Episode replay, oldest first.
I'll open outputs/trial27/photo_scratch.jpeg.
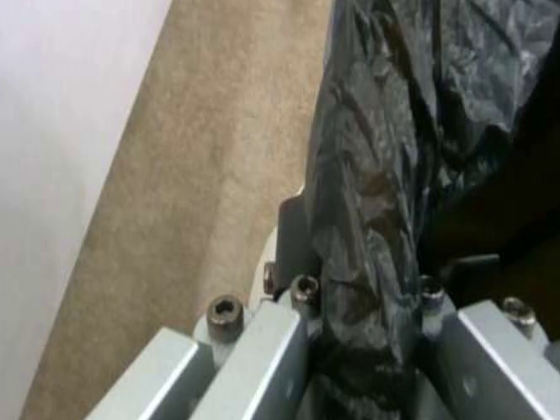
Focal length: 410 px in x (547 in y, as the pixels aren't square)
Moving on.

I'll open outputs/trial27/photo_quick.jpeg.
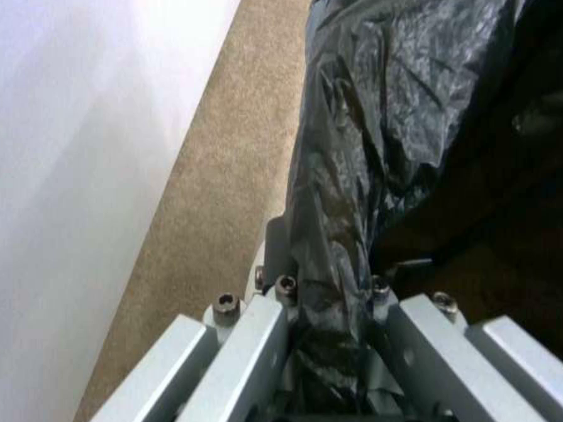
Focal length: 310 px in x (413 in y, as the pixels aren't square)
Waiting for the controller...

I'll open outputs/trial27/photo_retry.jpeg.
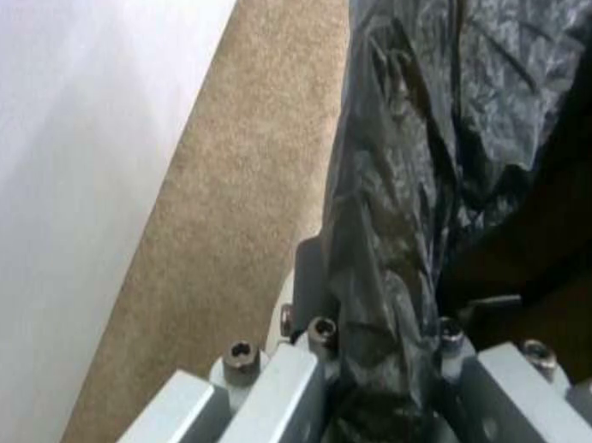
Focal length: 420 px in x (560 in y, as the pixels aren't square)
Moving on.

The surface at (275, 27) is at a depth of 565 mm.
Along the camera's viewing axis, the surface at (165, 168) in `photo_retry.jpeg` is 410 mm out.
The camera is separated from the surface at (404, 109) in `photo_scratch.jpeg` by 97 mm.
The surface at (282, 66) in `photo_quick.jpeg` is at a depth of 589 mm.
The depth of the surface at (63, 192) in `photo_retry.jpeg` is 246 mm.
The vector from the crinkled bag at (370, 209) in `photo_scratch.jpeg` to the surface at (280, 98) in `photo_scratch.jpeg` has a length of 602 mm.
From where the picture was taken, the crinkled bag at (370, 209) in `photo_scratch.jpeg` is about 93 mm away.
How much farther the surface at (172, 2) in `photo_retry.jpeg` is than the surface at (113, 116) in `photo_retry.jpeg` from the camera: 58 mm.
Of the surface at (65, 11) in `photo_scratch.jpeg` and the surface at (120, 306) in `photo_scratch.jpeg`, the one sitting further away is the surface at (120, 306) in `photo_scratch.jpeg`.
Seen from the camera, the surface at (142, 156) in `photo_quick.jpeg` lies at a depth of 313 mm.
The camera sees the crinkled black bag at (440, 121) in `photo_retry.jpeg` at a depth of 102 mm.
